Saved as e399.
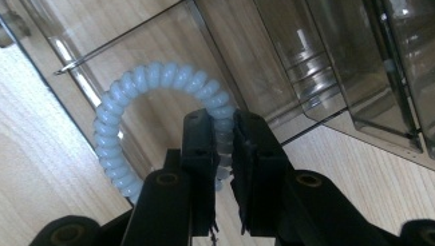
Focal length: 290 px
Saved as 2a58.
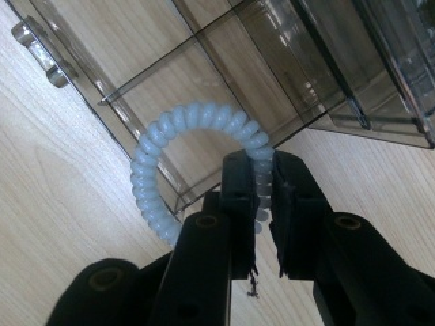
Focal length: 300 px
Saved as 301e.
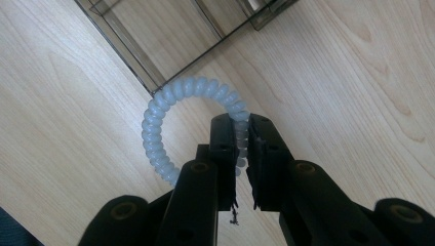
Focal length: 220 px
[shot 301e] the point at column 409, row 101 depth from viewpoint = 210 mm
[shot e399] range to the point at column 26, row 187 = 138 mm
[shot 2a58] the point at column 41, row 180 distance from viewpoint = 184 mm
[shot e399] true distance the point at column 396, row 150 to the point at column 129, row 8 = 121 mm
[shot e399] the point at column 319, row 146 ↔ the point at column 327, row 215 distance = 117 mm
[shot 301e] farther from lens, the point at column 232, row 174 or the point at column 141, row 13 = the point at column 141, row 13
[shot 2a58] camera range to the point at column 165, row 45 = 174 mm
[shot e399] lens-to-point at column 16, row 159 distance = 133 mm
